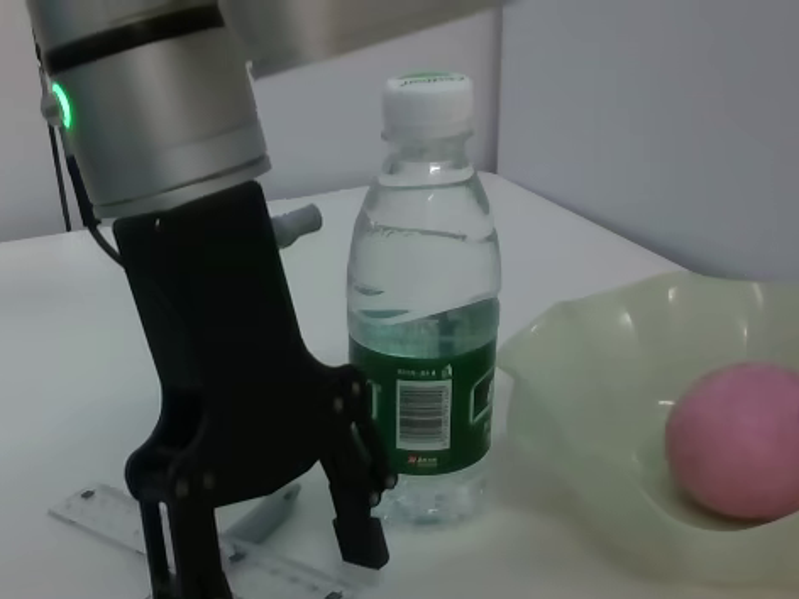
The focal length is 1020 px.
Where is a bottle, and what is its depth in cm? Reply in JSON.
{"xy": [424, 305], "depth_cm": 38.1}
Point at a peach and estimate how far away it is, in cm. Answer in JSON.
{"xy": [738, 440], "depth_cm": 39.3}
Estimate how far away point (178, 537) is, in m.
0.307
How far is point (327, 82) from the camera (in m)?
0.815
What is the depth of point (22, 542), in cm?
43.7
